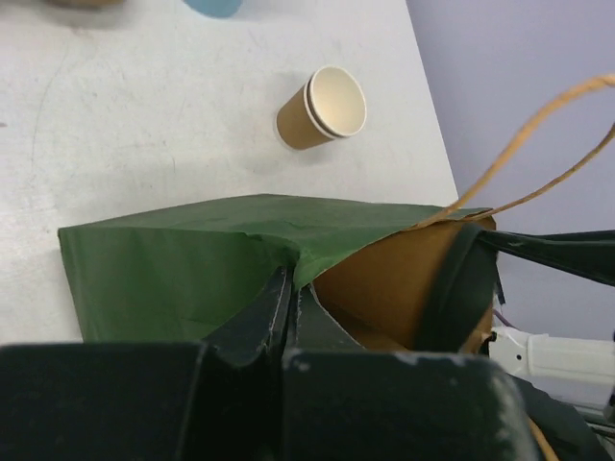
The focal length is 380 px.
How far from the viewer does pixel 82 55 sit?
1.255 ft

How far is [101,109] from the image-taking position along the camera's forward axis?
387 mm

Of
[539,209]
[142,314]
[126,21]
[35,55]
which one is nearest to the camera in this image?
[142,314]

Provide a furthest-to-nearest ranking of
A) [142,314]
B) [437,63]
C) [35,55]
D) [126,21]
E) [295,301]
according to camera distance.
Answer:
[437,63] > [126,21] > [35,55] > [142,314] > [295,301]

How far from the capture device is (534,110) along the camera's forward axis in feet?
2.211

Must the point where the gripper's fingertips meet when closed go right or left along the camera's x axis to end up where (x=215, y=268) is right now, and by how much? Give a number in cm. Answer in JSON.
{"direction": "left", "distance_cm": 3.4}

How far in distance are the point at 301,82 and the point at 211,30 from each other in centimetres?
14.3

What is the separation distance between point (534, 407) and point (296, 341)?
0.555ft

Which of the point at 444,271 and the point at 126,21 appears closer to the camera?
the point at 444,271

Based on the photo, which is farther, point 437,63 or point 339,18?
point 437,63

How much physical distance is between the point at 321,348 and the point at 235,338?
19 mm

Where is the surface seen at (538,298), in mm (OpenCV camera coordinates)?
(471, 128, 756)

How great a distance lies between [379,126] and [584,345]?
43.0 centimetres

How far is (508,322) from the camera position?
815 mm

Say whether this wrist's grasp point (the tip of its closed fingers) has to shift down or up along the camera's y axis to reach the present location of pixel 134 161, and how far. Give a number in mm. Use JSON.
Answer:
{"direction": "up", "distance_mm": 95}

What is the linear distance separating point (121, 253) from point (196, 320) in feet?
0.213

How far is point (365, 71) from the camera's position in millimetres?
650

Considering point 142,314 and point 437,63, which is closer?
point 142,314

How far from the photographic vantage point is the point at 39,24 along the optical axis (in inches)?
14.32

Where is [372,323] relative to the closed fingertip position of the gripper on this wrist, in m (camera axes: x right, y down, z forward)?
(0.047, 0.039, 0.090)

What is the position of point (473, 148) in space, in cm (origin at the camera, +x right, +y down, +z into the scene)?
(34.6, -17.9, 77.6)

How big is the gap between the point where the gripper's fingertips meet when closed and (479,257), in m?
0.113

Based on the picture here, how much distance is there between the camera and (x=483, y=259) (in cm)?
20.4

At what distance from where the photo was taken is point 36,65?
1.171ft

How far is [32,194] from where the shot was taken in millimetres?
342

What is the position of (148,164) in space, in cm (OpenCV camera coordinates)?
(-17.1, -7.6, 40.8)

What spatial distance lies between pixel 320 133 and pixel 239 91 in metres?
0.130
